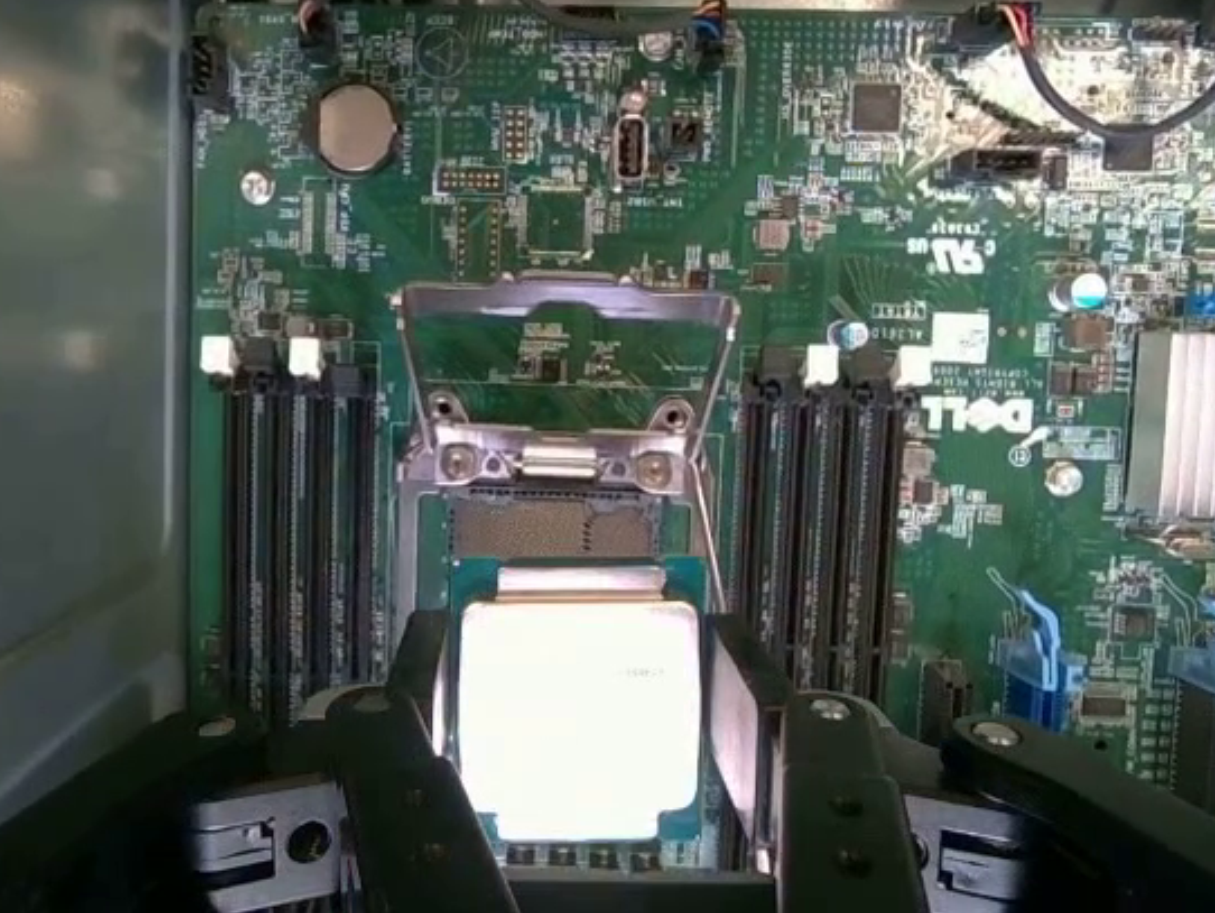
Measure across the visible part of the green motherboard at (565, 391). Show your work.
Physical size ≈ 22.5 cm
Edge pixels: (193, 386), (1161, 400)
Apparent size = √((1161 − 193)² + (400 − 386)²) = 968 px
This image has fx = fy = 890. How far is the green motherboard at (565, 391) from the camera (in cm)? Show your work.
Depth = focal length × physical size / apparent size = 890 × 22.5 / 968 = 20.7 cm
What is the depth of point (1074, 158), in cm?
20.2
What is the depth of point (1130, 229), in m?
0.20
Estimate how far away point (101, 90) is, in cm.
17.6
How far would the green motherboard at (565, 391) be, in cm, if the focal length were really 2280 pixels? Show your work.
Depth = focal length × physical size / apparent size = 2280 × 22.5 / 968 = 53.0 cm
